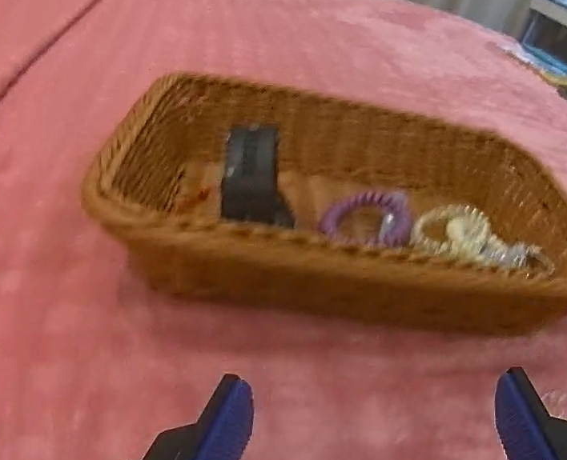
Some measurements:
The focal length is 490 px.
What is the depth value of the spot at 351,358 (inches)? Around 9.2 inches
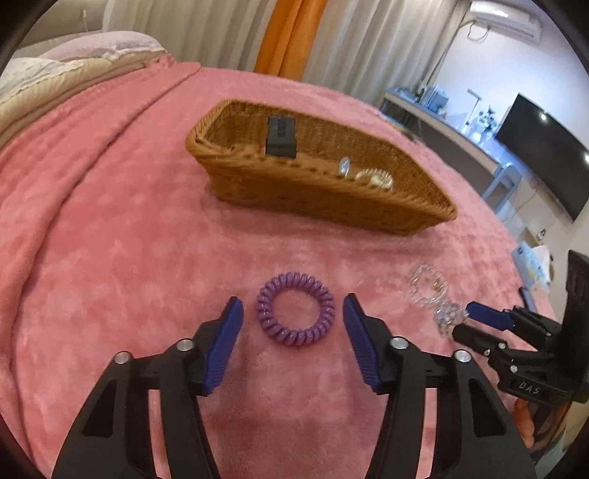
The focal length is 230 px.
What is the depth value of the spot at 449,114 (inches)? Around 62.4 inches
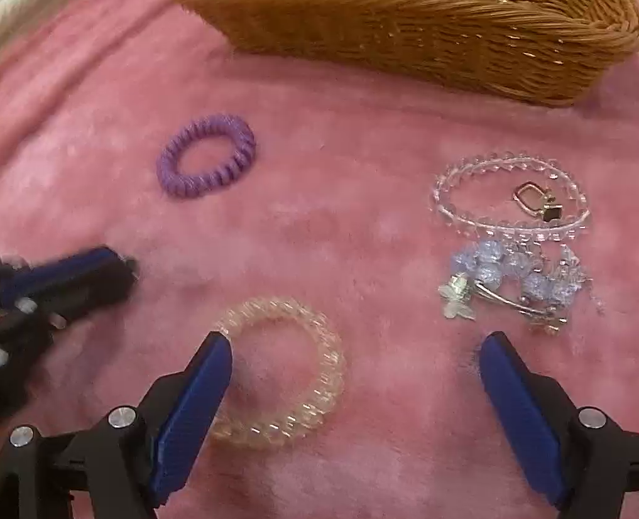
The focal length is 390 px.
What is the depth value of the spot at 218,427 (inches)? Around 4.5 inches
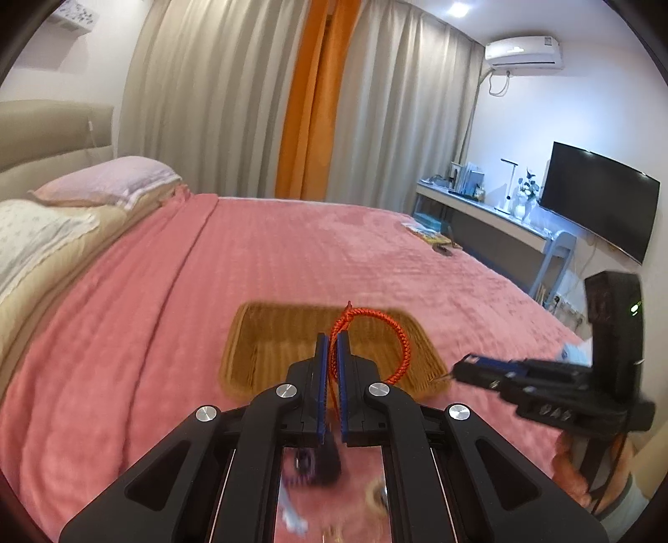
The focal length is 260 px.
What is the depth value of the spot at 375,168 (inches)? Around 80.3 inches
